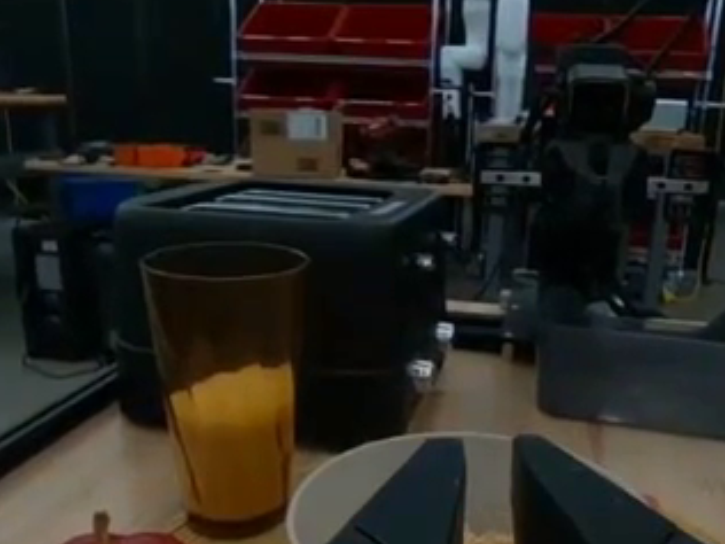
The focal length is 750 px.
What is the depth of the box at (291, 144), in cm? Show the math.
Physical size: about 35.6 cm
Edges: (251, 144), (340, 144)
Size in the image = 340 - 251 = 89 px
Distance = focal length * physical size / size in the image = 750 * 35.6 / 89 = 300.0 cm
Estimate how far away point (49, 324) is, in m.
3.142
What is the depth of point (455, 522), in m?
0.079
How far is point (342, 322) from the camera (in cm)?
51.5
